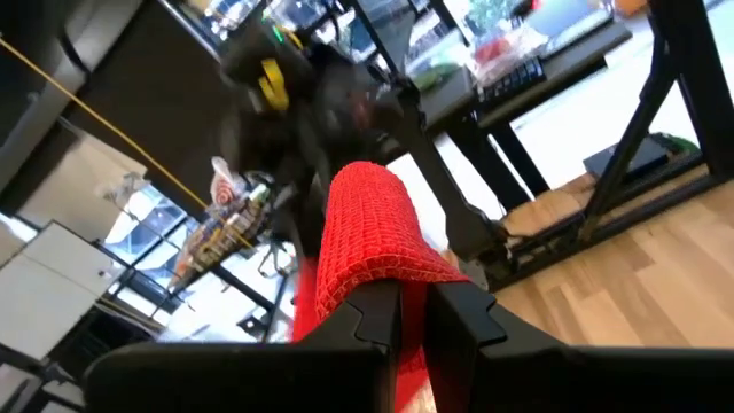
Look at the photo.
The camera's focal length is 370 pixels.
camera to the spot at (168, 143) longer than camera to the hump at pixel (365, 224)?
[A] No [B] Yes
[B]
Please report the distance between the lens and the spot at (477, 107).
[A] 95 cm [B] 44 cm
[A]
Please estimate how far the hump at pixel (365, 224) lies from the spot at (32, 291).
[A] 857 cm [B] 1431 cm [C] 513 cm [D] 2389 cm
[C]
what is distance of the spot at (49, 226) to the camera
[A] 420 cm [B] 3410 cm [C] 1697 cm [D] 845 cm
[A]
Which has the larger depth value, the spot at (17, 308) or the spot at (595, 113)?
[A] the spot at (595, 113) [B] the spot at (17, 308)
[B]
